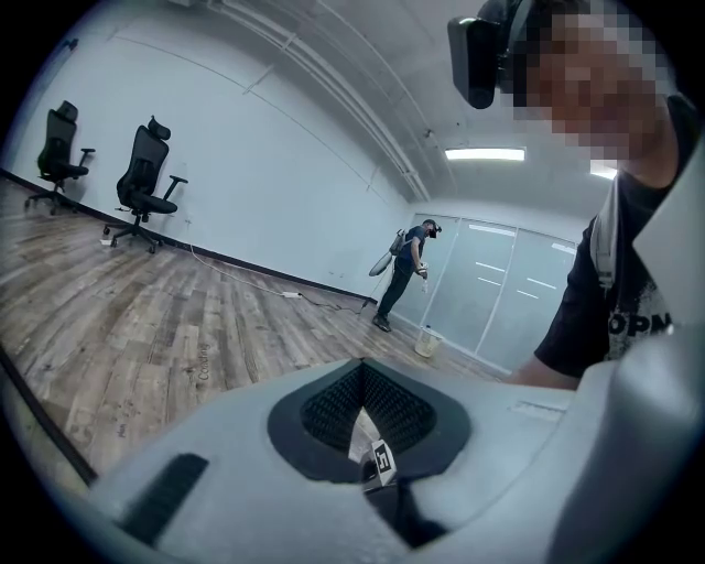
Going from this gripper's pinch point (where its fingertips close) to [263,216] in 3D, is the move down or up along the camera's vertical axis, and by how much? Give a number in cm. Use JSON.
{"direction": "up", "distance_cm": 88.7}

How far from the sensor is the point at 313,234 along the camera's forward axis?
98.48 inches

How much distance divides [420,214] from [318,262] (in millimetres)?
2619

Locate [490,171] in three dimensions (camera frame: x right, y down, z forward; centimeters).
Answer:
(282.6, -225.0, 251.5)

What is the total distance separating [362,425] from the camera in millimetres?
531

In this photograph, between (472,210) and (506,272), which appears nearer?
(506,272)

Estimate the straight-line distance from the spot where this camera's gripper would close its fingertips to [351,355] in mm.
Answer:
1070

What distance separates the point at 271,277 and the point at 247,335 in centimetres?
152.0

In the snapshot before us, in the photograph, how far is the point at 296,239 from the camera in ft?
7.73

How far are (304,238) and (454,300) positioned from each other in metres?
2.73

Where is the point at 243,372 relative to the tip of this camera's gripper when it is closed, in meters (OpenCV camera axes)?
(-0.452, 0.324, 0.441)

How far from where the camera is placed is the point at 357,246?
10.242ft

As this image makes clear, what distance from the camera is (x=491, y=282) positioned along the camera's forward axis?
2.33 m

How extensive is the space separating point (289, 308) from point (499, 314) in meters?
2.99

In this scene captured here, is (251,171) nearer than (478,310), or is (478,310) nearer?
(251,171)

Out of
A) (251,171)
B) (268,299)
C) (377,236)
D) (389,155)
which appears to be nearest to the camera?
(268,299)

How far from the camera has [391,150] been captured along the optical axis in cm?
242.5

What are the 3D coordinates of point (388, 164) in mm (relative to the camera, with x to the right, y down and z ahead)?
(708, -2397, 3041)

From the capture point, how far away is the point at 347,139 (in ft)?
7.63

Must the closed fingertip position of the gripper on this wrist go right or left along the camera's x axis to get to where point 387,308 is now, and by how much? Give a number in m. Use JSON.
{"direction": "right", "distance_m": 0.431}

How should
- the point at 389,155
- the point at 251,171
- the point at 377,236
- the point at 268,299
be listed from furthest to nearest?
the point at 377,236 → the point at 389,155 → the point at 251,171 → the point at 268,299

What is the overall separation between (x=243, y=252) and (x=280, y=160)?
1.33 metres

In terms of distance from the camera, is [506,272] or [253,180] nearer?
[253,180]

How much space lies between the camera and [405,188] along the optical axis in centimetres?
356.4

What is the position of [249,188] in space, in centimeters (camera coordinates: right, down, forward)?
(-130.7, -113.6, 173.7)

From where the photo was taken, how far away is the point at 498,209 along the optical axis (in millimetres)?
2432

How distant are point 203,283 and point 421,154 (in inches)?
158.46
